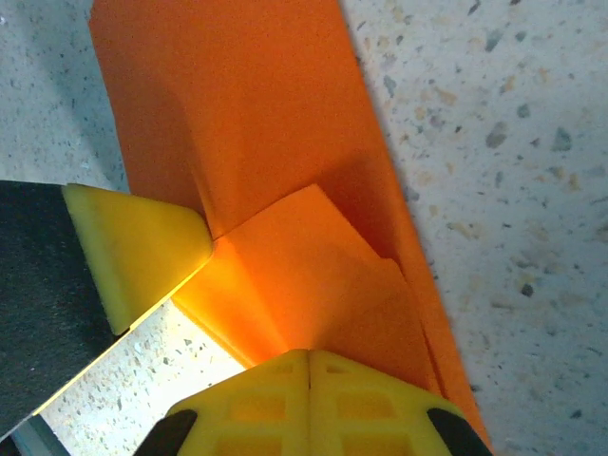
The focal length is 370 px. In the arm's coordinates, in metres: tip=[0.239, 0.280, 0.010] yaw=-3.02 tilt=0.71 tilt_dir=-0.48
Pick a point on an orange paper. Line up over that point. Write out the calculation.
Orange paper: at (241, 104)
Going straight down, the gripper lands at: (316, 366)
Gap right in the picture ≈ -0.020 m
Gap up in the picture ≈ 0.068 m
Picture right, in the arm's axes = (cos(yaw), sin(yaw)) = (cos(-3.02), sin(-3.02)) = (-0.993, -0.121)
Picture up, in the arm's axes = (-sin(yaw), cos(yaw)) = (0.121, -0.993)
Move = gap right × picture right + gap up × picture up = -0.020 × (-0.993, -0.121) + 0.068 × (0.121, -0.993) = (0.028, -0.065) m
Goal = tip + move = (0.239, 0.280) + (0.028, -0.065) = (0.267, 0.215) m
Distance to move = √(0.028² + (-0.065)²) = 0.071 m
Lined up to begin with (within 0.02 m)? 0.071 ≥ 0.02, so no
